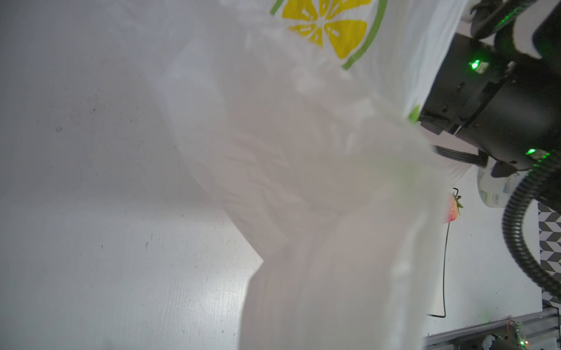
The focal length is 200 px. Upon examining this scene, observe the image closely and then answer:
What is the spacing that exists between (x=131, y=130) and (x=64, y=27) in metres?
0.114

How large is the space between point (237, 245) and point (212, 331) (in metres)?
0.096

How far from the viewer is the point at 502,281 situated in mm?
450

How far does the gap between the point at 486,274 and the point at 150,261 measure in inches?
24.90

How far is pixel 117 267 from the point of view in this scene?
0.674 feet

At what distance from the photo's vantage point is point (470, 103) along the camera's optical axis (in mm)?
126

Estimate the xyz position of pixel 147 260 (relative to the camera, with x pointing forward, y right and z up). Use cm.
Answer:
(21.5, -15.7, -8.0)

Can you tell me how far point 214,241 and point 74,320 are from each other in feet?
0.463

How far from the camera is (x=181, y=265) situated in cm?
22.7

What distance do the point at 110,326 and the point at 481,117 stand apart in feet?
1.191

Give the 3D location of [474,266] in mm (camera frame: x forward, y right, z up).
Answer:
(418, 393, -167)

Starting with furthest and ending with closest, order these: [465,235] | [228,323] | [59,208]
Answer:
[465,235]
[228,323]
[59,208]

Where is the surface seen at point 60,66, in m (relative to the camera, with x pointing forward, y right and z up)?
(0.202, -0.235, 0.111)

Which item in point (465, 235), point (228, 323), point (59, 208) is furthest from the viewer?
point (465, 235)

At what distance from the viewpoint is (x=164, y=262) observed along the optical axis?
221 millimetres

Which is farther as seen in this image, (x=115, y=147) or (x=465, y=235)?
(x=465, y=235)

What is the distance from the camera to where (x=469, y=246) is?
41.9cm

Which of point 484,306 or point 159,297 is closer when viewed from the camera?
point 159,297

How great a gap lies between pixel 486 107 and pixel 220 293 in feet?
0.969

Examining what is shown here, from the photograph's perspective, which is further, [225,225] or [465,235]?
[465,235]

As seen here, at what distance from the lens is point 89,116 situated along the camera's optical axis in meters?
0.207

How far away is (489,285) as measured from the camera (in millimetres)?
431

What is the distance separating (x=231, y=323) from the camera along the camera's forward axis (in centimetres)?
24.3
